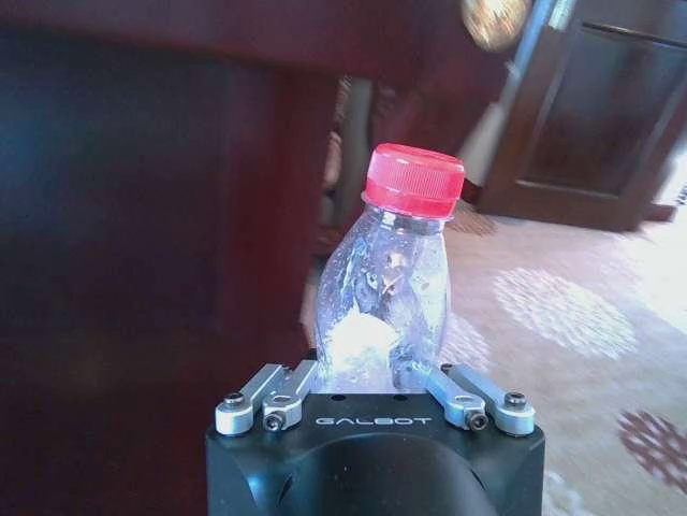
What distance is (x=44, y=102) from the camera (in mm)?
550

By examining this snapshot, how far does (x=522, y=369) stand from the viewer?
1031 millimetres

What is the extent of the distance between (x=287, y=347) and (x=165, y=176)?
410 mm

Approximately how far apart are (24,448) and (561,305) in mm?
1348

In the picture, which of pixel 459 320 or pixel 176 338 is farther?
pixel 459 320

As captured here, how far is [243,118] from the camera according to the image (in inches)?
26.28

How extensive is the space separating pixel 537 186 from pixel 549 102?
1.124 feet

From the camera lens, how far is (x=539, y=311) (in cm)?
124.9

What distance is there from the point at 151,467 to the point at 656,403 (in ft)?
3.71

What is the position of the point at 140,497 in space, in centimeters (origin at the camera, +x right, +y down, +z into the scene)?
(-28.2, 33.6, 59.0)

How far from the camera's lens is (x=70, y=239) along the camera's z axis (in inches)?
27.77

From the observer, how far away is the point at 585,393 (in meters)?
1.00

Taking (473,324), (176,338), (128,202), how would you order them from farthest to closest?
(473,324) → (176,338) → (128,202)

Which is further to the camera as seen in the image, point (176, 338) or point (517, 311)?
point (517, 311)

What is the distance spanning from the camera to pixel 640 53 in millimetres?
1588

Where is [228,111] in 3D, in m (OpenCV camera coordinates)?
(-0.169, -0.228, 0.639)

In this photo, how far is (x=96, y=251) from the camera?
0.73 meters

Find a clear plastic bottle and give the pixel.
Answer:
(385,291)
